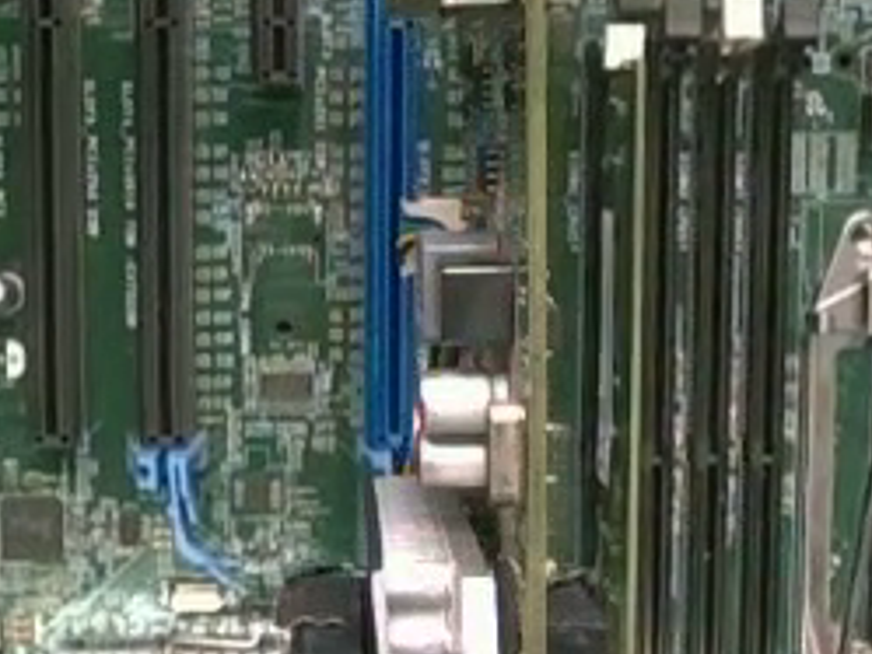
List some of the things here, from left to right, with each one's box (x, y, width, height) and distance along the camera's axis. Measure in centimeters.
- blue cable: [165, 444, 77, 147], 24.0 cm
- black PCIe slot: [571, 45, 49, 525], 25.0 cm

